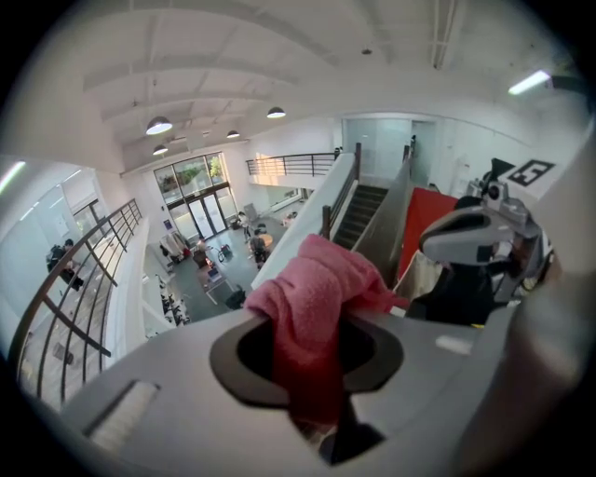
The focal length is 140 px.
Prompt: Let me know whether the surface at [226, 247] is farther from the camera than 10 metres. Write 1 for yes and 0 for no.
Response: 0

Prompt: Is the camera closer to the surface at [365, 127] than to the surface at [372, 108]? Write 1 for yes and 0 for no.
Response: 0

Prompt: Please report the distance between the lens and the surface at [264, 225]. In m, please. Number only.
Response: 6.37

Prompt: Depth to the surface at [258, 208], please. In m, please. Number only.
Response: 8.80

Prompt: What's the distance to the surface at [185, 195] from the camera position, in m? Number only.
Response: 5.45

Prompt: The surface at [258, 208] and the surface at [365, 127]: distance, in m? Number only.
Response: 7.28

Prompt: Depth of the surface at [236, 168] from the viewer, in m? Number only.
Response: 6.90

